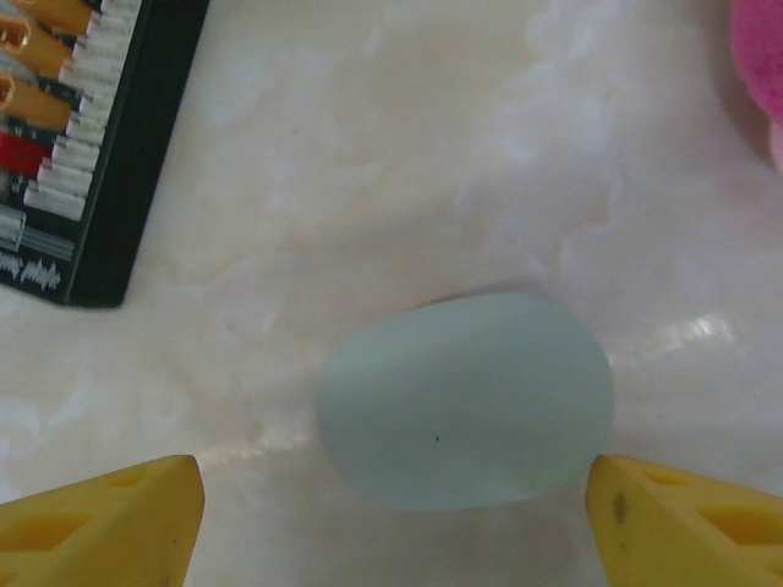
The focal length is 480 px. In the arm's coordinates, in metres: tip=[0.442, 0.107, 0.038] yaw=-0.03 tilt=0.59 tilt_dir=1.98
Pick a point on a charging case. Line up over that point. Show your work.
Charging case: at (465, 400)
Spot straight below the gripper: (398, 476)
Gap right in the image ≈ 0.014 m
Gap up in the image ≈ 0.015 m
Image right, in the arm's axes = (cos(yaw), sin(yaw)) = (cos(-0.03), sin(-0.03)) = (1.000, -0.030)
Image up, in the arm's axes = (-sin(yaw), cos(yaw)) = (0.030, 1.000)
Move = gap right × image right + gap up × image up = 0.014 × (1.000, -0.030) + 0.015 × (0.030, 1.000) = (0.014, 0.015) m
Goal = tip + move = (0.442, 0.107) + (0.014, 0.015) = (0.456, 0.122) m
Length of the move = √(0.014² + 0.015²) = 0.021 m
Lined up already (within 0.02 m)? 0.021 ≥ 0.02, so no
